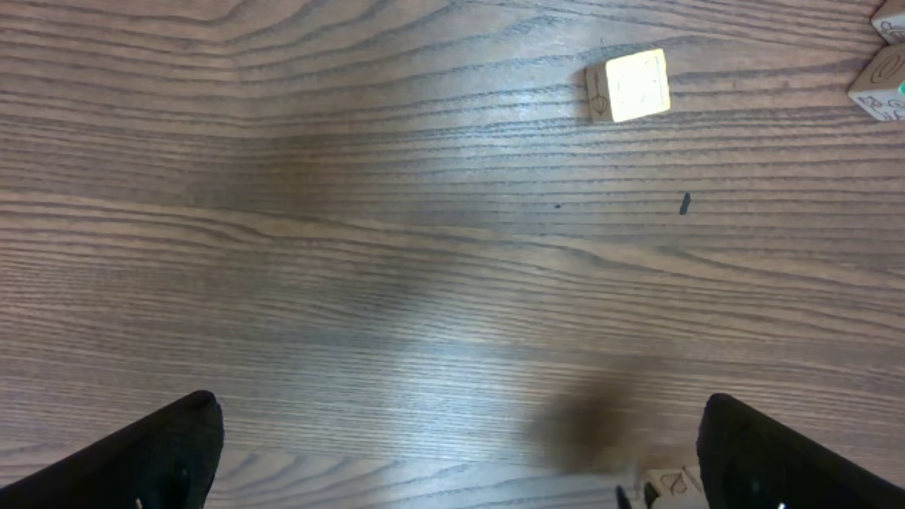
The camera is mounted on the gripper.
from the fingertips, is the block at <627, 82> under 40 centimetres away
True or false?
true
